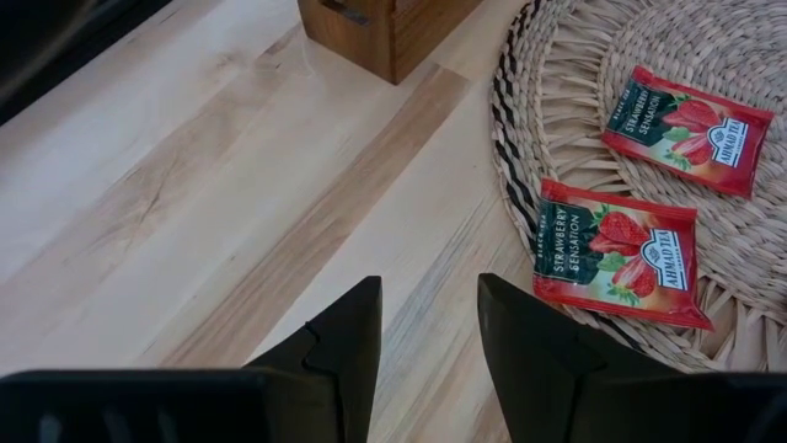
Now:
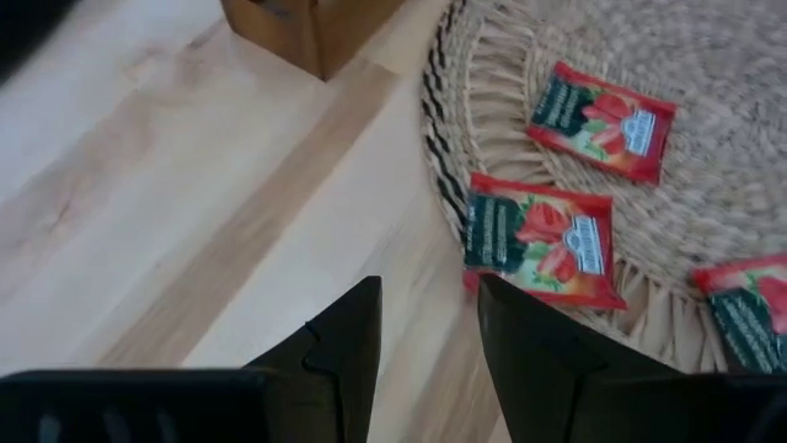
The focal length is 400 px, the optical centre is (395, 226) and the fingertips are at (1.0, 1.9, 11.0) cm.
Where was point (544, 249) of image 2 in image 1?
[619, 260]
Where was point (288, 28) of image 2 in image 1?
[362, 34]
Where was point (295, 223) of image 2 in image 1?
[364, 223]
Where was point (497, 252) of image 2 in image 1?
[569, 261]
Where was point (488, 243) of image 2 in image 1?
[560, 251]
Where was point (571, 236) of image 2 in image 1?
[649, 249]
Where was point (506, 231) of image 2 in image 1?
[578, 241]
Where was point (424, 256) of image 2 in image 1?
[492, 262]
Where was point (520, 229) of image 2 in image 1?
[594, 239]
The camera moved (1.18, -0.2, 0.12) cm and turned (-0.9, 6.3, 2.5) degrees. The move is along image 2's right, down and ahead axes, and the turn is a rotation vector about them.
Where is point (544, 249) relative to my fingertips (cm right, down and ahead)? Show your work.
Same point in image 1: (619, 260)
Lens distortion: small, but the shift is too small to rely on once the turn is undone
Estimated depth ≈ 18.9 cm
Right of the camera = (x − centre x) × depth ÷ focal length = (544 − 395) × 18.9 ÷ 400 = 7.0 cm
Down from the camera = (y − centre y) × depth ÷ focal length = (249 − 226) × 18.9 ÷ 400 = 1.1 cm
From the fingertips = (right, down, depth) − fingertips = (7.0, 1.1, 18.9) − (1.0, 1.9, 11.0) = (6.0, -0.8, 7.9) cm
Between the fingers? no
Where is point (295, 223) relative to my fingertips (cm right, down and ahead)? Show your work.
Same point in image 1: (364, 223)
Lens distortion: small
Corrected for the turn = (364, 223) rotated by (0.9, -6.3, -2.5) degrees = (319, 219)
Disparity in x = 319 − 295 = 24 px
Pixels from centre = 319 − 395 = -76 px
Depth = (focal length × move right − pixels from centre × move ahead) ÷ disparity = (400 × 1.18 − (-76) × 0.12) ÷ 24 = (472 − (-9.12)) ÷ 24 = 481.12 ÷ 24 = 20.0 cm
Right of the camera = (x − centre x) × depth ÷ focal length = (295 − 395) × 20.0 ÷ 400 = -5.0 cm
Down from the camera = (y − centre y) × depth ÷ focal length = (223 − 226) × 20.0 ÷ 400 = -0.1 cm
From the fingertips = (right, down, depth) − fingertips = (-5.0, -0.1, 20.0) − (1.0, 1.9, 11.0) = (-6.0, -2.0, 9.0) cm
Between the fingers? no
